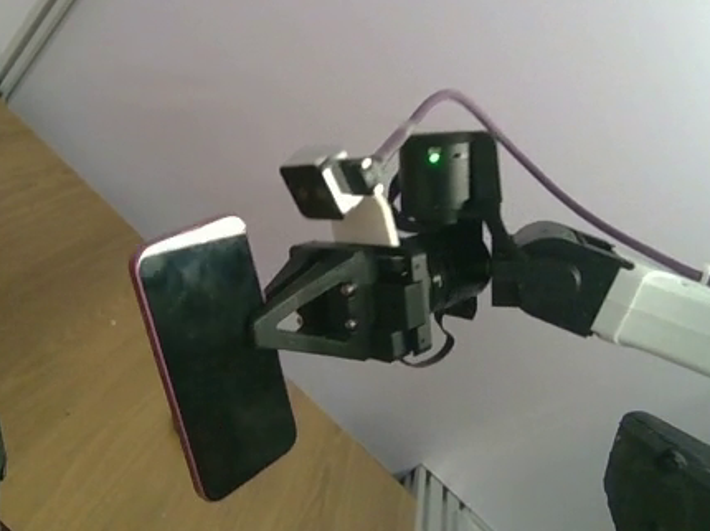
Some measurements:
The surface at 695,396 closer than the surface at 309,187? (Y/N)
N
The surface at 687,17 closer than the surface at 241,413? (Y/N)
N
The surface at 311,350 closer than the surface at 184,20? (Y/N)
Y
What distance separates the surface at 258,310 from the camera? Answer in a sentence.
Seen from the camera, the surface at 258,310 lies at a depth of 35.2 centimeters.
Can you estimate how far the surface at 695,396 is from the surface at 184,20? Answer in a sentence.
Measured in 3D, the distance from the surface at 184,20 to the surface at 695,396 is 73.2 centimeters.
Kindly provide the distance between the surface at 241,413 and the surface at 311,350. Answer in a sentence.
The distance separating the surface at 241,413 and the surface at 311,350 is roughly 5.3 centimeters.
How far apart, point to point, are the surface at 309,187 and the surface at 687,17? Answer in a sentence.
A string stretched from the surface at 309,187 to the surface at 687,17 would measure 49.3 centimeters.
